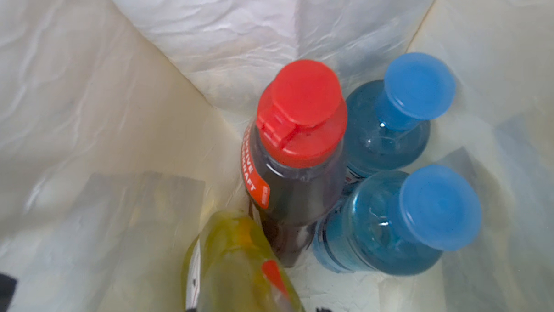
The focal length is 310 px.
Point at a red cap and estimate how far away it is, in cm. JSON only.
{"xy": [302, 109], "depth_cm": 9.6}
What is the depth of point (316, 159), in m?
0.106
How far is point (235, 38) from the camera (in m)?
0.133
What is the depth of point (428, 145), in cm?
18.1
